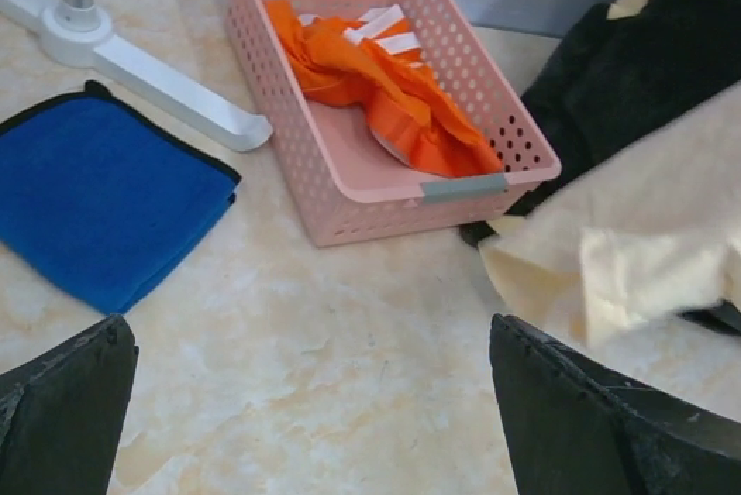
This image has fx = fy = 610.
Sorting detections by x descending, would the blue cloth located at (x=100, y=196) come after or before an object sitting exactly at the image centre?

after

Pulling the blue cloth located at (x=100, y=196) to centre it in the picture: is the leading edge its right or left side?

right

